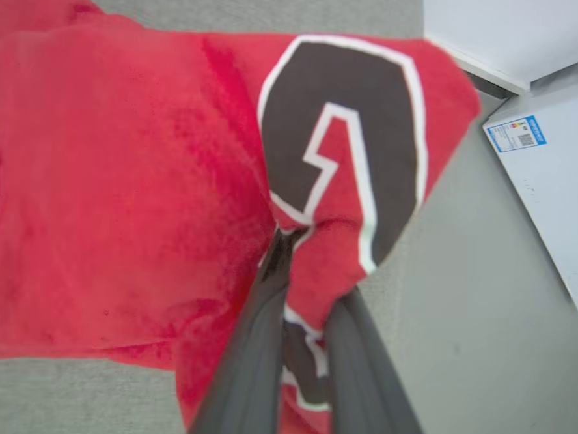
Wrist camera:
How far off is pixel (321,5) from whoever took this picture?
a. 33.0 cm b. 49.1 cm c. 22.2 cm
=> c
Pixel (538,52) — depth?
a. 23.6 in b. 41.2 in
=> a
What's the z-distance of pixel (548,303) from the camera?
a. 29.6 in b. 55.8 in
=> a
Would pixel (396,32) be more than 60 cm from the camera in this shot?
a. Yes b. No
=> b
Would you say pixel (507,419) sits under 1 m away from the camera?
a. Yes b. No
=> a
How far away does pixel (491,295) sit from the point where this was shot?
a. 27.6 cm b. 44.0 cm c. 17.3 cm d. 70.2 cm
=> d
